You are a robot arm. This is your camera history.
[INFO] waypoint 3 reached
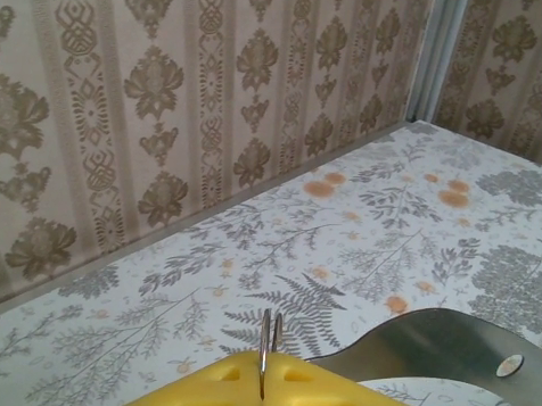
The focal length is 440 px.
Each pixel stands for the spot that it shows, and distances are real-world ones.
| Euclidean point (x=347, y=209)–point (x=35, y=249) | 358 mm |
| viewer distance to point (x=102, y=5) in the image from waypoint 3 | 370 mm |
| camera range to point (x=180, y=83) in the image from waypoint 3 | 462 mm |
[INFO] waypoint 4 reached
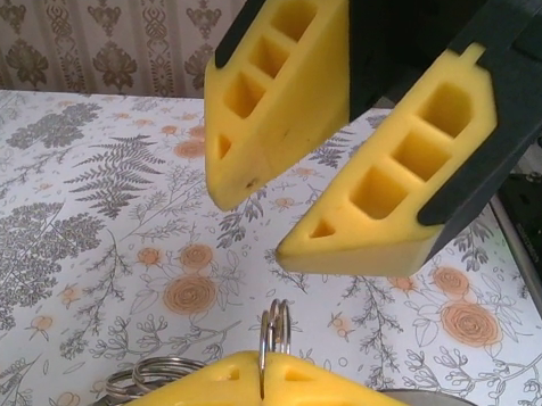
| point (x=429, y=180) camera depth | 96 mm |
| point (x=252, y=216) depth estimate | 407 mm |
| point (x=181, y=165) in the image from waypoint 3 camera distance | 512 mm |
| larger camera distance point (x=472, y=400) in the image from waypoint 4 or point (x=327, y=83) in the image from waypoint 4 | Point (x=472, y=400) in the image from waypoint 4 |
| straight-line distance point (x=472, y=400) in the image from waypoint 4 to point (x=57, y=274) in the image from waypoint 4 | 307 mm |
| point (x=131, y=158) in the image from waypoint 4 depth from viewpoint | 485 mm |
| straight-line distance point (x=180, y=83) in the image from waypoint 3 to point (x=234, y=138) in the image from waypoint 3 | 114 mm |
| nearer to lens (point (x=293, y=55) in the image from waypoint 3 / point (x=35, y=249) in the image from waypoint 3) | Point (x=35, y=249) in the image from waypoint 3 |
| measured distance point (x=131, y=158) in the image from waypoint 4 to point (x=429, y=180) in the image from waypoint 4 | 434 mm |
